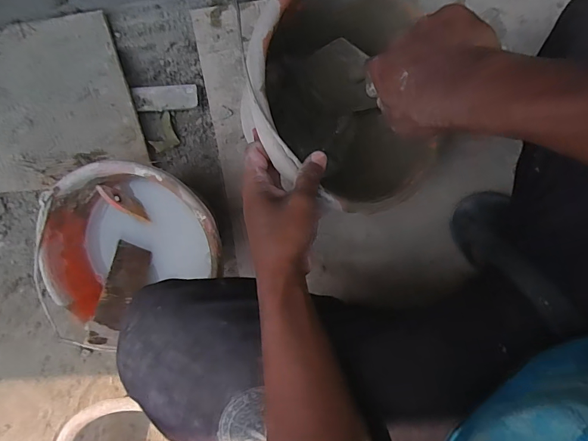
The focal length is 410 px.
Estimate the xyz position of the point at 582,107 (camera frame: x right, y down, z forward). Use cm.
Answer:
(16.0, -6.2, 22.6)

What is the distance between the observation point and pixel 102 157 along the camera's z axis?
0.645 metres

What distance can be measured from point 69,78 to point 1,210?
0.887ft

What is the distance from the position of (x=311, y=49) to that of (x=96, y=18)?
0.320 m

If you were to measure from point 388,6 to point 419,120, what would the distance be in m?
0.199

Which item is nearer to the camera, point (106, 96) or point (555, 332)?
point (555, 332)

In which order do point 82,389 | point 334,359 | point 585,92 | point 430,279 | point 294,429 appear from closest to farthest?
point 585,92 → point 294,429 → point 334,359 → point 430,279 → point 82,389

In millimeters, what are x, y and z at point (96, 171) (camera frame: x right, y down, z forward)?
(-245, -61, 506)

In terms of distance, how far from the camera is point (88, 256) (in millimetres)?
577

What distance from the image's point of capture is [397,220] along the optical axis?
2.038ft

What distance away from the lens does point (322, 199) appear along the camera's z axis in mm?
391

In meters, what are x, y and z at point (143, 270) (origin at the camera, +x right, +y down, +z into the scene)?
(-0.211, 0.070, 0.571)

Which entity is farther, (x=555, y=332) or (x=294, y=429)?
(x=555, y=332)

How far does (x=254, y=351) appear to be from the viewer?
350mm

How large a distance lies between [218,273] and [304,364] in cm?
23.2

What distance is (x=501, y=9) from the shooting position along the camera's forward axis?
0.512m

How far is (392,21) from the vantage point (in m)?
0.439

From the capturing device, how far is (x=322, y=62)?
52.6 cm

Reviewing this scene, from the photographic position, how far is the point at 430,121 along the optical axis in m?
0.295

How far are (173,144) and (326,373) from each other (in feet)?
1.490

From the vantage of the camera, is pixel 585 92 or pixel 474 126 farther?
pixel 474 126

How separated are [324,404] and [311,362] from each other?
3.1 centimetres

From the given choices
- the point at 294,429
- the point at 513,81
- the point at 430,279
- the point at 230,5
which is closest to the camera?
the point at 513,81
